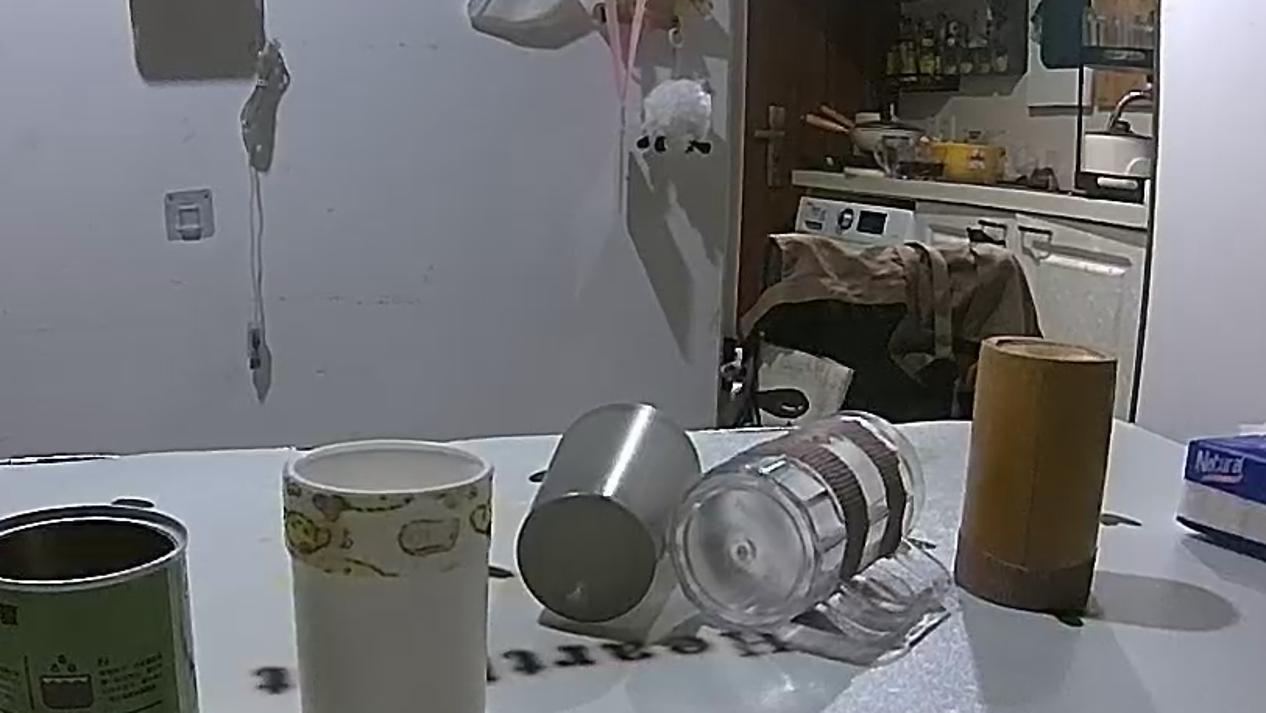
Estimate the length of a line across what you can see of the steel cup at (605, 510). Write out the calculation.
Actual size ~ 5.8 cm
Opposite edges: (542, 482), (666, 538)
Size in pixels = sqrt((666 - 542)**2 + (538 - 482)**2) = 136 px
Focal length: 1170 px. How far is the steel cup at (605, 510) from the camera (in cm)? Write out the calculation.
Depth = focal length * actual size / size in pixels = 1170 * 5.8 / 136 = 49.9 cm
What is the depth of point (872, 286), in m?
1.446
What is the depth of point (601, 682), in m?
0.448
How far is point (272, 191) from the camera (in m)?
1.290
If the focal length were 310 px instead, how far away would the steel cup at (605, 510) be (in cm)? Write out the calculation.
Depth = focal length * actual size / size in pixels = 310 * 5.8 / 136 = 13.2 cm
